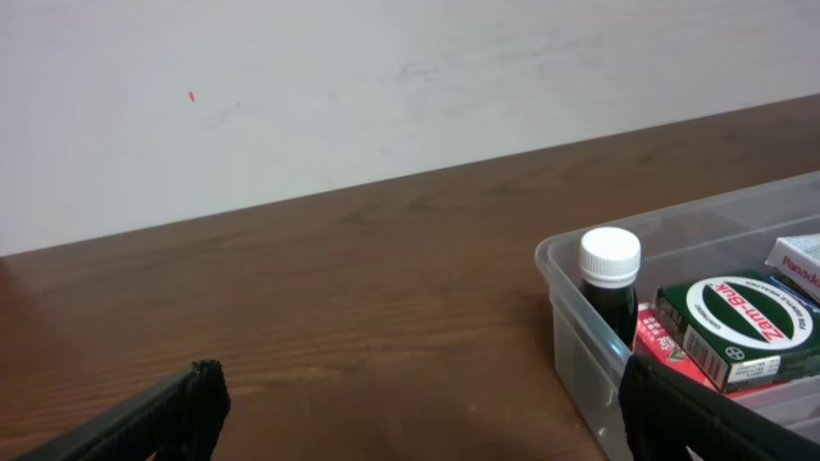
tool tip to the barcode, distance please
Report lengths in cm. Number only.
20.5
Robot, how far forward along the tool axis is the container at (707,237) from your fingertips in cm? Number only.
17.5
Which way must you shift to be aligned with the container: left or right?
right
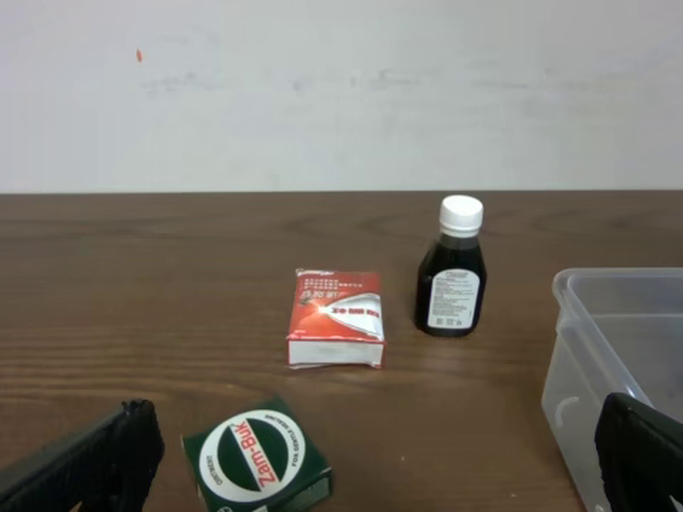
tool tip to the container at (656,324), distance please
Report lengths in cm. Number only.
26.5
Robot, how far forward along the tool axis is the small dark bottle from your fingertips in cm? Number only.
23.1
Which way must you shift to be aligned with the small dark bottle: left or right?
right
